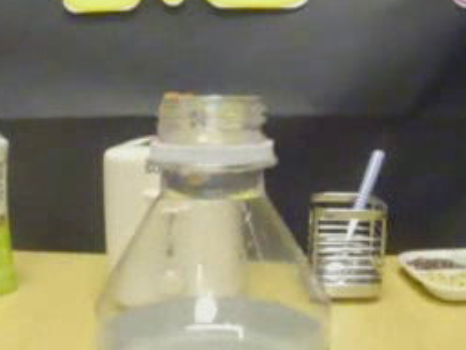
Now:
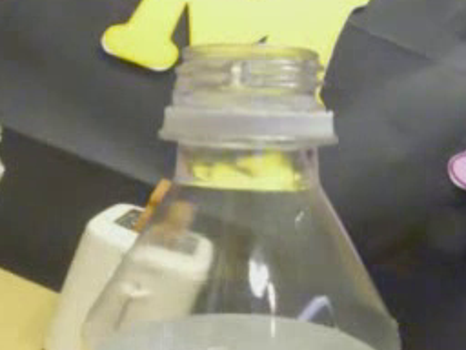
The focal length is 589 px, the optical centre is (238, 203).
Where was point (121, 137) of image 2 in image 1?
[113, 81]
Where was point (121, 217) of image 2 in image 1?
[136, 145]
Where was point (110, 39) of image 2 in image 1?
out of view
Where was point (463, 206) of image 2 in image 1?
out of view
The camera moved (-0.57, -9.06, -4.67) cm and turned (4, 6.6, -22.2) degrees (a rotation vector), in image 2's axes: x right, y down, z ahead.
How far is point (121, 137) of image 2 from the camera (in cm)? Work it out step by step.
Same point in image 1: (113, 81)
Lens distortion: too large to triangulate
Depth by eye ≈ 81.4 cm
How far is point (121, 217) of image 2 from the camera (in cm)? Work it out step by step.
Same point in image 1: (136, 145)
Lens distortion: too large to triangulate
Depth by eye ≈ 63.0 cm
